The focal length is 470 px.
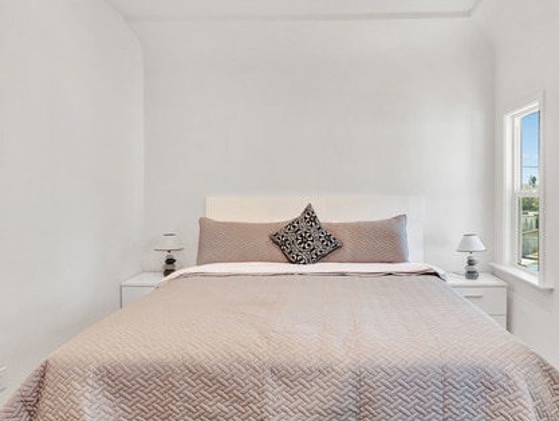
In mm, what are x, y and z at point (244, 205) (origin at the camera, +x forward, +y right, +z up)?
(3895, -288, 39)

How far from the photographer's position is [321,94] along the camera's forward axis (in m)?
3.93

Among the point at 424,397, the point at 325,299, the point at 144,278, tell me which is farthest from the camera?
the point at 144,278

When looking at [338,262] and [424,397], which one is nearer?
[424,397]

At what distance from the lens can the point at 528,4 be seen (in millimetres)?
2992

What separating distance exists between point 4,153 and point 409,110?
2947 millimetres

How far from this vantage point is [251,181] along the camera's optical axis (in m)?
3.98

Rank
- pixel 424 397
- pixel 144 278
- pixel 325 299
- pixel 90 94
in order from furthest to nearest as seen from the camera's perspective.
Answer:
pixel 144 278 → pixel 90 94 → pixel 325 299 → pixel 424 397

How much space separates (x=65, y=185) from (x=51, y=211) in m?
0.20

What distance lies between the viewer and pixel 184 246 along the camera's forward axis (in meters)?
3.99

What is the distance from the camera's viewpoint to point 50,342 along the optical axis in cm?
270

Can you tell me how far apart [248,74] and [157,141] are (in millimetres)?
958

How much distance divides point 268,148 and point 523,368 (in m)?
2.77

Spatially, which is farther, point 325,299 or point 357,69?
point 357,69

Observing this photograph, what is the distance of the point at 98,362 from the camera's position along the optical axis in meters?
1.60

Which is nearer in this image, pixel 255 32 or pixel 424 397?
pixel 424 397

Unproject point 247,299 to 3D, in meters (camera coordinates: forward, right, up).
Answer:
(2.32, -0.16, -0.44)

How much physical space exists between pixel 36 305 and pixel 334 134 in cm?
251

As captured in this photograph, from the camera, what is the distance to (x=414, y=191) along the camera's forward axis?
154 inches

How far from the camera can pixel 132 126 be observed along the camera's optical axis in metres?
3.79

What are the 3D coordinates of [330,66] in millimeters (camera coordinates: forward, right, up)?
(3901, 420, 1192)

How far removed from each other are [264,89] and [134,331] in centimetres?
265

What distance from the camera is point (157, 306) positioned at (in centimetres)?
218
